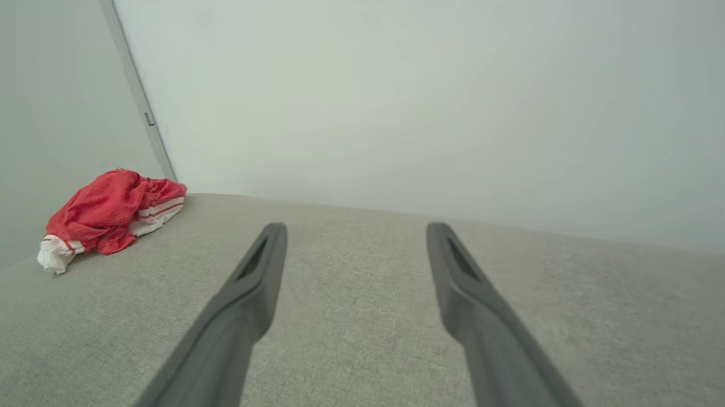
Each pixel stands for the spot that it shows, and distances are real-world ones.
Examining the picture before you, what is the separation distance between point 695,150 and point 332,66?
1.822 ft

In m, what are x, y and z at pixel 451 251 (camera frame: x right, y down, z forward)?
(0.023, 0.012, 0.092)

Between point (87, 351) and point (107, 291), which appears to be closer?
point (87, 351)

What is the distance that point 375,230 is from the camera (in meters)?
0.43

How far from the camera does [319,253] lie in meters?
0.38

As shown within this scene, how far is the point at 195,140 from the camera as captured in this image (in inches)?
35.17

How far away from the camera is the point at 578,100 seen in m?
0.50

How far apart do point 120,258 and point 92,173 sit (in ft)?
1.76

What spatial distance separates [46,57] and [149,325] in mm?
753

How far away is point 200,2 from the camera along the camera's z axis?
2.339ft

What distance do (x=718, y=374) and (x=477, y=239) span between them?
0.22 m

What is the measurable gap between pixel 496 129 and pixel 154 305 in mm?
517

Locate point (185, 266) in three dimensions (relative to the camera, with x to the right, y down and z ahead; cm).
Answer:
(-19.8, 7.0, 38.4)

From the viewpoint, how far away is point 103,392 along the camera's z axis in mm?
242

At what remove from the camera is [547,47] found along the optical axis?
1.599ft

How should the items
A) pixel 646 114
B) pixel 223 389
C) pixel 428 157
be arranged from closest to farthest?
1. pixel 223 389
2. pixel 646 114
3. pixel 428 157

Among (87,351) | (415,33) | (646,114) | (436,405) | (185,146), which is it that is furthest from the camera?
(185,146)

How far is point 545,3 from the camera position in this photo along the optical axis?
47.0 cm

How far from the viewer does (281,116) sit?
0.73 meters

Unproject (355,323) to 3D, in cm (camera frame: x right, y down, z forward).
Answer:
(-0.6, 9.6, 28.0)

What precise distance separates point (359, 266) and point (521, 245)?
0.572 ft

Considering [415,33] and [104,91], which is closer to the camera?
[415,33]

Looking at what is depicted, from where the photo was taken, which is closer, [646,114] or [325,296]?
[325,296]
